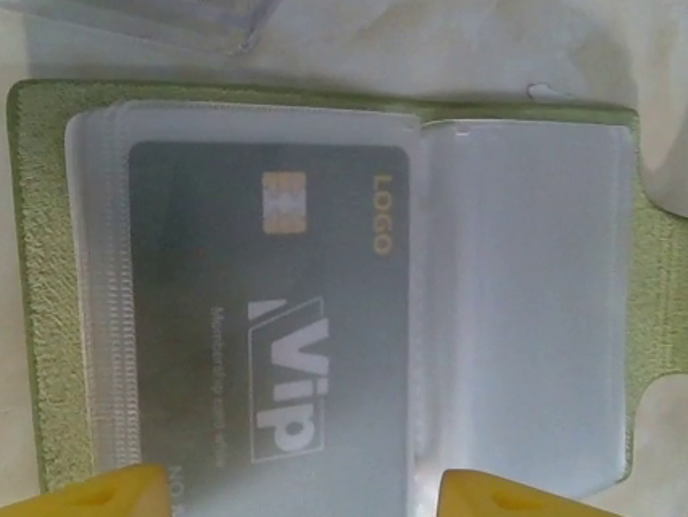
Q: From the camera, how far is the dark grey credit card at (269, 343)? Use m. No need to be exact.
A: roughly 0.11 m
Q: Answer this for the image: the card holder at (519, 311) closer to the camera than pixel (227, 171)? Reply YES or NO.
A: NO
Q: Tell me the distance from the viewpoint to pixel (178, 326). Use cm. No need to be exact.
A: roughly 11 cm
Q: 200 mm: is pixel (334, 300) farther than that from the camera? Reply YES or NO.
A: NO
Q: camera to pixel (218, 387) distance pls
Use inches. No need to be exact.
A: roughly 4 in
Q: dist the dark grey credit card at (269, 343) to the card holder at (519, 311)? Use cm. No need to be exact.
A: roughly 7 cm
